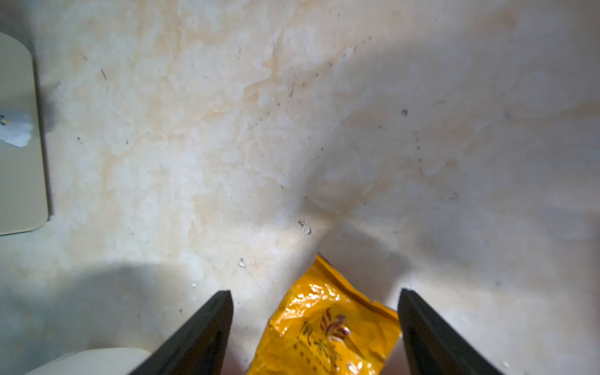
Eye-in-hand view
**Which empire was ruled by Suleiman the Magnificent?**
The Ottoman Empire

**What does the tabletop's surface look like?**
It has a mottled, marble-like pattern with small dark specks.

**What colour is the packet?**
The packet is golden yellow with some dark reddish markings.

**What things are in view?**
A shiny packet, dark gripper fingers, a rounded-corner flat object, a partly seen white object and a tabletop.

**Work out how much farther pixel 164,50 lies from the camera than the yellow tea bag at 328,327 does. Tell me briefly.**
Pixel 164,50 is 0.064 m farther back.

